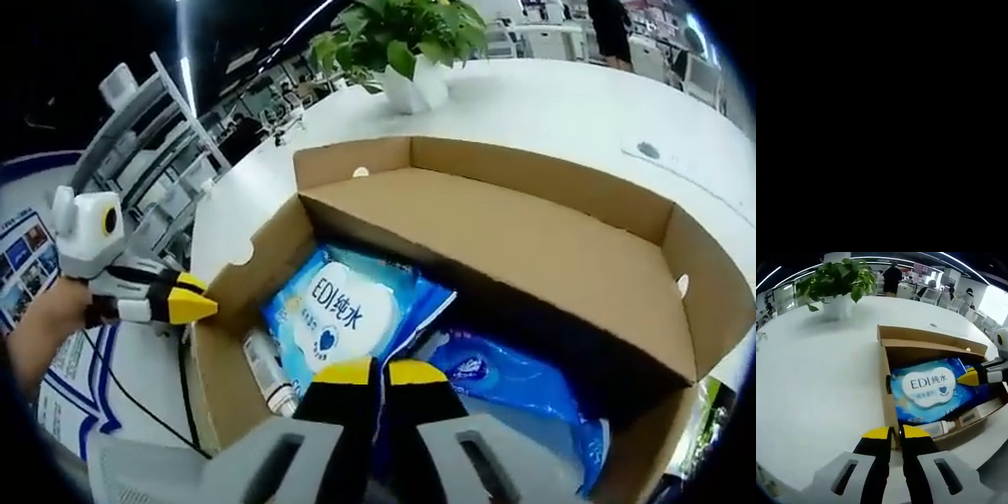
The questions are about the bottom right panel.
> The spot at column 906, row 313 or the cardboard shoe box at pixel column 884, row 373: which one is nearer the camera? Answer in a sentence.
Measured from the camera, the closer of the spot at column 906, row 313 and the cardboard shoe box at pixel column 884, row 373 is the cardboard shoe box at pixel column 884, row 373.
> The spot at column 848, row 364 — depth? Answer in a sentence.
The picture puts the spot at column 848, row 364 at a depth of 0.276 m.
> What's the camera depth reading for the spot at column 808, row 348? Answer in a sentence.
Seen from the camera, the spot at column 808, row 348 lies at a depth of 0.311 m.
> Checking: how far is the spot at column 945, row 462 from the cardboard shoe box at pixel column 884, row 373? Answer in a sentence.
distance from the spot at column 945, row 462 to the cardboard shoe box at pixel column 884, row 373 is roughly 0.135 m
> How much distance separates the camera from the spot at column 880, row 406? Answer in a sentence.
The depth at the spot at column 880, row 406 is 0.213 m.
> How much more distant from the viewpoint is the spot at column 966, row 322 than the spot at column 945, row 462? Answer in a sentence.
The spot at column 966, row 322 sits deeper in the scene than the spot at column 945, row 462, by 0.661 m.
